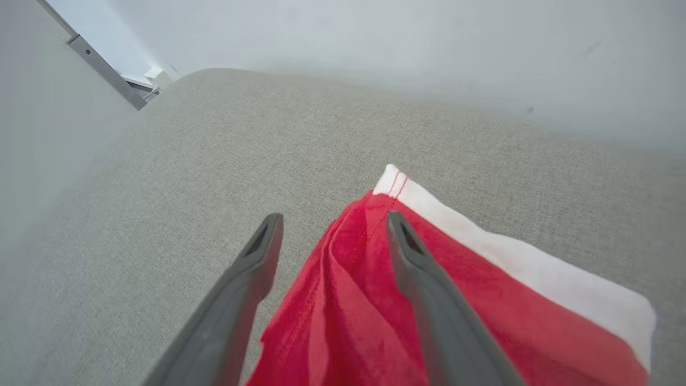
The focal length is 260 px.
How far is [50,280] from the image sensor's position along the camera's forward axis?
26.7cm

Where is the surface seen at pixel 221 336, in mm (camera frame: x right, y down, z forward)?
(-29, 30, 62)

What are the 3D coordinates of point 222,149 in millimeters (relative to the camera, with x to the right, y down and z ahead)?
(-132, -70, 288)

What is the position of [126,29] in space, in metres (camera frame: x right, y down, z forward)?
(-0.643, -0.549, 0.752)

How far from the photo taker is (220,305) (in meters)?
0.068

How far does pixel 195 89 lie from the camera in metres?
0.385

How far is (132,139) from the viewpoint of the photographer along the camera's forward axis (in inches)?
14.08

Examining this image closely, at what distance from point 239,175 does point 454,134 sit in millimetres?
207

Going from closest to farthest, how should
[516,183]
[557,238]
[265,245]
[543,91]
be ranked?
[265,245], [557,238], [516,183], [543,91]

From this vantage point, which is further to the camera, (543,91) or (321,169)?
(543,91)

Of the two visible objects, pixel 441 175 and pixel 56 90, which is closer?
pixel 441 175

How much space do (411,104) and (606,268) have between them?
0.212 meters

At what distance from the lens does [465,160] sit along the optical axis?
0.220 metres

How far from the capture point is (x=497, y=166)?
21.1 cm

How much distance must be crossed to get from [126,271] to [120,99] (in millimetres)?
1006

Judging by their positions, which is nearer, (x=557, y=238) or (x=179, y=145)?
(x=557, y=238)

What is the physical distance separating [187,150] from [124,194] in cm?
8.6

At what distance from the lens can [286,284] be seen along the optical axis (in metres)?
0.186

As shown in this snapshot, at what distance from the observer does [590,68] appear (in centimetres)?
28.1

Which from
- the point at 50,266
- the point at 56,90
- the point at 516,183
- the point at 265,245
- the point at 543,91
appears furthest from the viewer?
the point at 56,90

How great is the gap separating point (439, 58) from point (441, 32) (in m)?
0.034

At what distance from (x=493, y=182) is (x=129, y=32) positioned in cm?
108.0

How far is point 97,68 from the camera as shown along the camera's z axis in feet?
2.705
